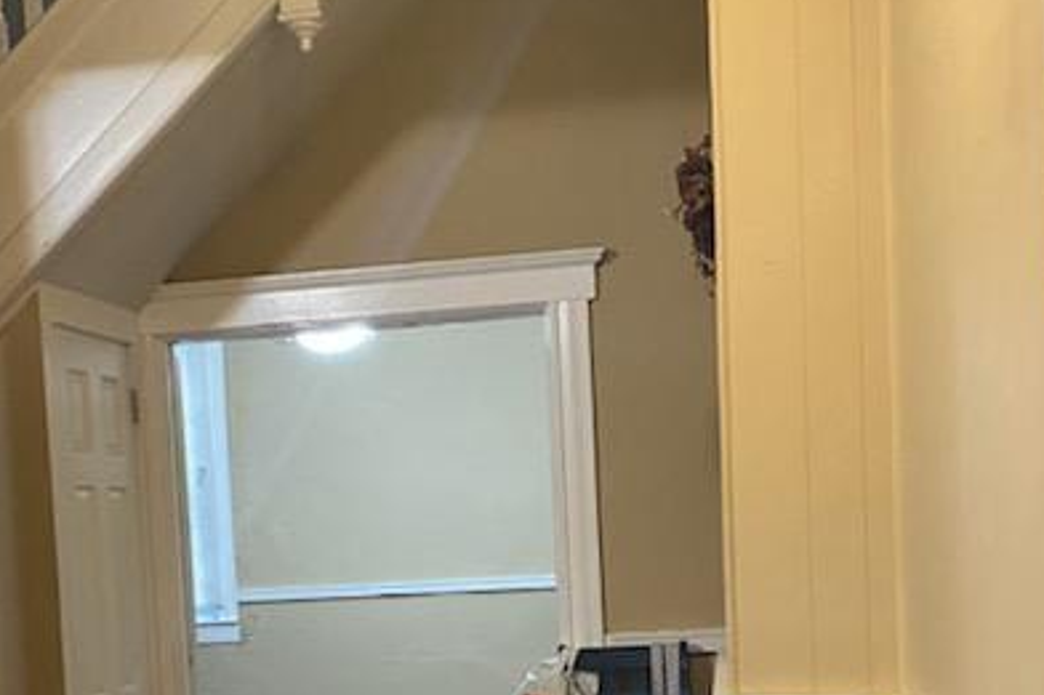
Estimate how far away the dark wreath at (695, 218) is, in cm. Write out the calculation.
Edge pixels: (706, 136), (708, 281)
Actual size ≈ 35.1 cm
Apparent size = √((708 − 706)² + (281 − 136)²) = 145 px
Focal length ≈ 1540 px
Distance = focal length × actual size ÷ apparent size = 1540 × 35.1 ÷ 145 = 372.8 cm
